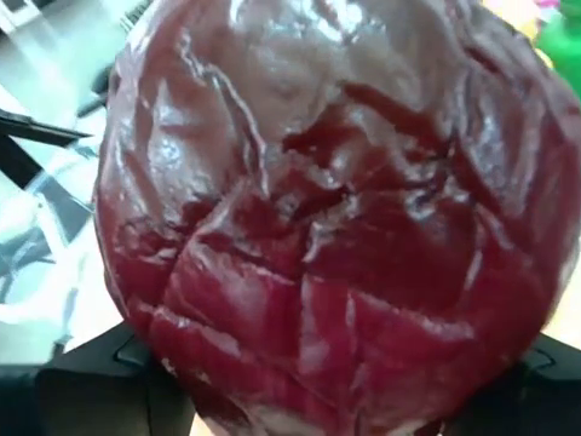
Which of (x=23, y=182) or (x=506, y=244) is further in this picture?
(x=23, y=182)

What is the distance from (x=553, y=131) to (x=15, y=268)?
0.566 m

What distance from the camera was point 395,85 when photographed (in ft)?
0.199

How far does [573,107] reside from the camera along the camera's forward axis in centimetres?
6.6

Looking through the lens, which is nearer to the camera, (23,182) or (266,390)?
(266,390)

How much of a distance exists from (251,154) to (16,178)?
0.619 m

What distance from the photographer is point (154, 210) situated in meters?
0.064

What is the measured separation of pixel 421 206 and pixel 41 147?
0.633 metres

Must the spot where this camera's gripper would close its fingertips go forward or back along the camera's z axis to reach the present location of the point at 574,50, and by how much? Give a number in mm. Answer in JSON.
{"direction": "forward", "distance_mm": 195}

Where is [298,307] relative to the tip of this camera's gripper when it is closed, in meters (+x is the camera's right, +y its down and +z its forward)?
(-0.004, -0.005, -0.049)

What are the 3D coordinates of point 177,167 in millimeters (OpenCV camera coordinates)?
(-19, -8, 64)

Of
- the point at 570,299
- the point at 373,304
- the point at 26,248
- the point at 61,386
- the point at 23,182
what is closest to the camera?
the point at 61,386

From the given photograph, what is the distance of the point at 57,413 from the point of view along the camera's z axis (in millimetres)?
37

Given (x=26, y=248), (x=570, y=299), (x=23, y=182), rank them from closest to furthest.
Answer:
(x=570, y=299)
(x=26, y=248)
(x=23, y=182)

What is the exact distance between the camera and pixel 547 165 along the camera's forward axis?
2.46 inches

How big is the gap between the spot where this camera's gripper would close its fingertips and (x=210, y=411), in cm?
4.8

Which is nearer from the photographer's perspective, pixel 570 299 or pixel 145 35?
pixel 145 35

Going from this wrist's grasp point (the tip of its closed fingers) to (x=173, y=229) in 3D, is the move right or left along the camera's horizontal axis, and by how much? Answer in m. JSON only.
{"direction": "left", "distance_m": 0.024}

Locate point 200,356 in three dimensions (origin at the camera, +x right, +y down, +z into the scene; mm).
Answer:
(-15, 23, 63)

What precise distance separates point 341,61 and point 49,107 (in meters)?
4.461

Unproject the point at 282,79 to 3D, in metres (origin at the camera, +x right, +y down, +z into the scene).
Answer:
(-0.001, -0.022, 0.063)

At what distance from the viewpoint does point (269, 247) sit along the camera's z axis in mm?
61

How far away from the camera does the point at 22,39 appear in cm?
484.2

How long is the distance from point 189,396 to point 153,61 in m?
0.061

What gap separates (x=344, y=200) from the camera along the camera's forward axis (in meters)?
0.061

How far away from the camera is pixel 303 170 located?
2.42 inches
